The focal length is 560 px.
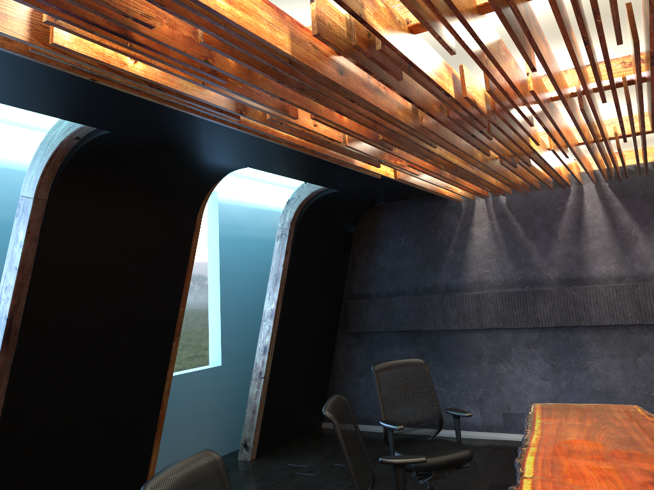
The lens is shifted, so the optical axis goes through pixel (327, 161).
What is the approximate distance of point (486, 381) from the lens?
6953mm

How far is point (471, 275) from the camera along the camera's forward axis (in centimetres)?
727

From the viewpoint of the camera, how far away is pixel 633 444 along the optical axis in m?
3.47

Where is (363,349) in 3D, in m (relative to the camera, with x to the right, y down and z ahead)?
(0.51, 2.64, 7.83)

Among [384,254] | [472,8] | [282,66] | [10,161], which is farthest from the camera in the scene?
[384,254]

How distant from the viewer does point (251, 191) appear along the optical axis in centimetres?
826

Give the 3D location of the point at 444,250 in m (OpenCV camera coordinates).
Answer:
(1.58, 1.20, 7.50)

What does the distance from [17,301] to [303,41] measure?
2.92 metres

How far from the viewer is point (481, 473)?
5587 millimetres

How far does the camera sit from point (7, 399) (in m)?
3.95

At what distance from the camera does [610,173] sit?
6.04 metres

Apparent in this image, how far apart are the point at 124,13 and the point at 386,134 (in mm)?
2242

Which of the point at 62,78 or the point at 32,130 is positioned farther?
the point at 32,130

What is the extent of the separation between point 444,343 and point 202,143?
182 inches

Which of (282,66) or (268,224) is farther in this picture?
(268,224)

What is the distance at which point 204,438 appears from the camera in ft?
21.7

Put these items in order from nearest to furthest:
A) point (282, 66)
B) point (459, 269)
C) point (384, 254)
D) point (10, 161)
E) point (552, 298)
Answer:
point (282, 66), point (10, 161), point (552, 298), point (459, 269), point (384, 254)

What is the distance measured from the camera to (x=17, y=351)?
13.1ft

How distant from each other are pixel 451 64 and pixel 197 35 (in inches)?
98.8

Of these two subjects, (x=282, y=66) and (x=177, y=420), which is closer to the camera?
(x=282, y=66)

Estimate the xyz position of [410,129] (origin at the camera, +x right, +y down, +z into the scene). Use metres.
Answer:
(0.58, -0.22, 3.84)

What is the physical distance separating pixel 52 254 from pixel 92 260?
36cm

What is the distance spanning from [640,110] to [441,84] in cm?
162
